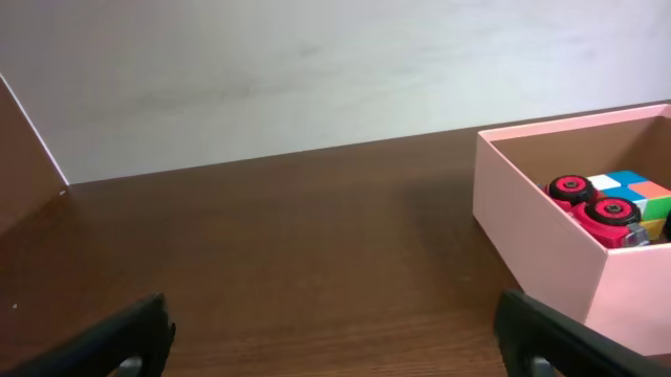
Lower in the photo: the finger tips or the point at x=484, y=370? the point at x=484, y=370
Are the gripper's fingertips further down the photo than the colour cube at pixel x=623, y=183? yes
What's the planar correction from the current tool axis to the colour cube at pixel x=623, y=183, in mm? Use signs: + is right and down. (273, 64)
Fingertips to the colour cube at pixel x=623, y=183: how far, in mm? 356
